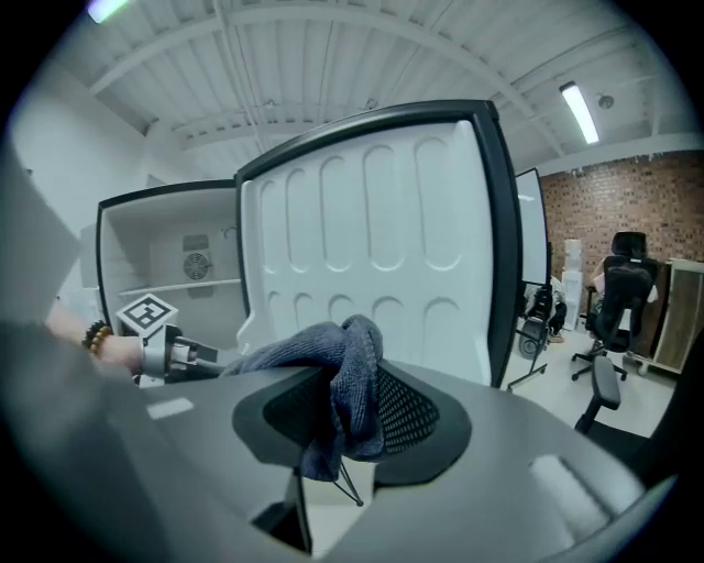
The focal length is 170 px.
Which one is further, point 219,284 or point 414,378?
point 219,284

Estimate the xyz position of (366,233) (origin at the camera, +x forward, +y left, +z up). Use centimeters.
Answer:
(19.0, -1.2, 5.2)

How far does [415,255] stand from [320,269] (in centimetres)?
12.1

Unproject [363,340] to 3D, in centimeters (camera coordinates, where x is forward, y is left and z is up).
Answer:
(9.1, -0.4, -3.6)

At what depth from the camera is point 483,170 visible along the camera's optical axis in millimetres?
123

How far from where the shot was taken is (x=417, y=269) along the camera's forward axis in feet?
0.575

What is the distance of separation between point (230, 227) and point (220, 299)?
0.234 m

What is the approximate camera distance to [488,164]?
119mm

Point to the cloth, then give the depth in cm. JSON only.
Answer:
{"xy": [347, 381], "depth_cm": 8.0}

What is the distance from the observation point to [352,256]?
200 millimetres

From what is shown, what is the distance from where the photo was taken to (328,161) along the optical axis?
0.630ft

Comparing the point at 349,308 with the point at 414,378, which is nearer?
the point at 414,378

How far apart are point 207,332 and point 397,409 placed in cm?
62.9

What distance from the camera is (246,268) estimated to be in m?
0.245

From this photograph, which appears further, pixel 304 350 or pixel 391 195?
pixel 391 195

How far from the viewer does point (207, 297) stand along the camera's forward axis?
1.391 ft

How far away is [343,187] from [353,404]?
21.5 cm

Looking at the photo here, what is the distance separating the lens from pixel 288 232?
0.229 meters
